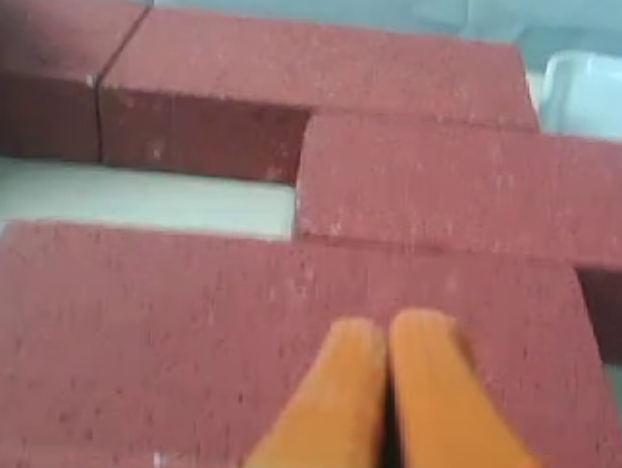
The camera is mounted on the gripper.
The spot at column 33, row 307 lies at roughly 361mm from the camera.
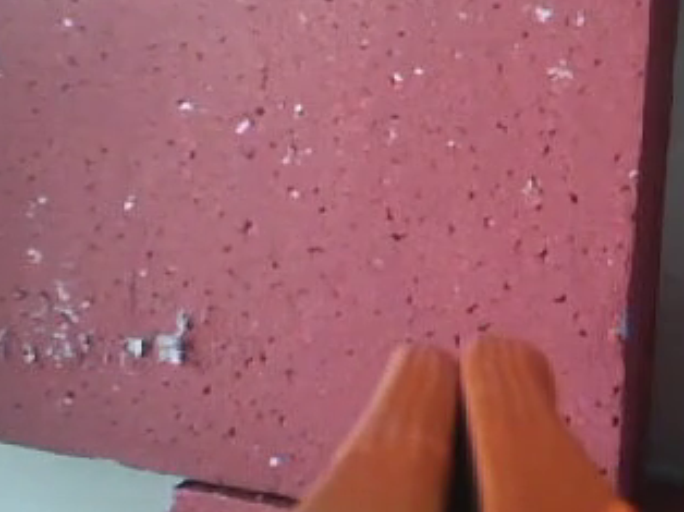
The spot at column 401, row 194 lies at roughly 213mm from the camera.
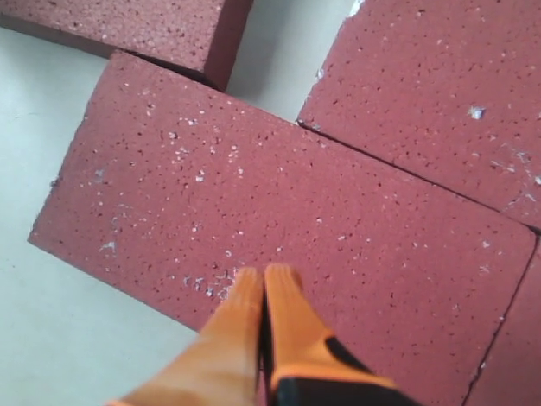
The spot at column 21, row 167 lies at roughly 293mm from the camera.
